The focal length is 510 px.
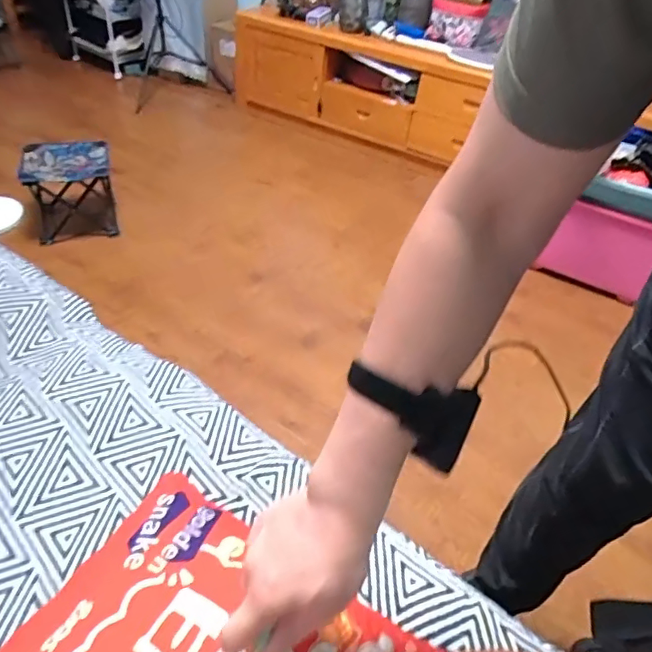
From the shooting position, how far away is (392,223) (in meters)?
2.137

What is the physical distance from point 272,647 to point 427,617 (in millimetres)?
254

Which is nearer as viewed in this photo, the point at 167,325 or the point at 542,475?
the point at 542,475

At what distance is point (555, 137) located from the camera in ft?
0.913

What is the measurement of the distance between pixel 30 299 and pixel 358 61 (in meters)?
1.925

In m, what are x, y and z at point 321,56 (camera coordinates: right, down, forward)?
(-0.025, -1.260, 2.414)

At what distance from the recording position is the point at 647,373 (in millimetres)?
557

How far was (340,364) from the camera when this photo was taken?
143.3 centimetres

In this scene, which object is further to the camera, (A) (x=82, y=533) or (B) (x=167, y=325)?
(B) (x=167, y=325)

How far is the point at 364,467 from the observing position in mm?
361

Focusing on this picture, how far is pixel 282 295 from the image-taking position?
66.30 inches

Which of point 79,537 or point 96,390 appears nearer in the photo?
point 79,537

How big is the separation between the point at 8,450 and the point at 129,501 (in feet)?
0.640

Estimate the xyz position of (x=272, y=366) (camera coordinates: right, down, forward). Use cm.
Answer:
(-15.1, 11.1, 141.6)

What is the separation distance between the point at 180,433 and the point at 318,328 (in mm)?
874

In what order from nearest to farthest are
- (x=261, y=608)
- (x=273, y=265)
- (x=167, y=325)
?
(x=261, y=608) → (x=167, y=325) → (x=273, y=265)

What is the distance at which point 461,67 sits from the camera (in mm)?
2172

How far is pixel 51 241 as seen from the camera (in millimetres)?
1708

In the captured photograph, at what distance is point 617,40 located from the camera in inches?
9.42

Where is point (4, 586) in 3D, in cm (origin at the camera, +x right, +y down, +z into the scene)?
(-34.1, 27.6, 53.0)

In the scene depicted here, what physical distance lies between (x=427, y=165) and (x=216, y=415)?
2.020 metres

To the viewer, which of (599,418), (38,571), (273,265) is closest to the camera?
(38,571)
